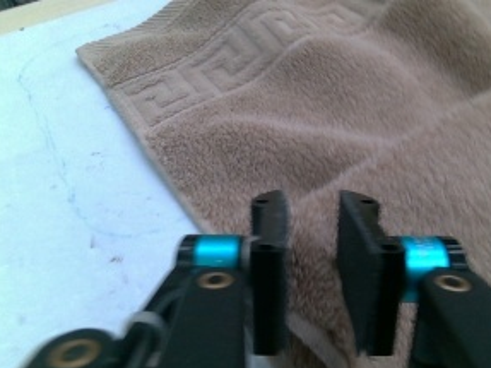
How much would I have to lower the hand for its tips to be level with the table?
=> 4.5 cm
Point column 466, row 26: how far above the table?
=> 1.7 cm
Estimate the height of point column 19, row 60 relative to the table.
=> 0.0 cm
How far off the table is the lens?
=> 14.4 cm
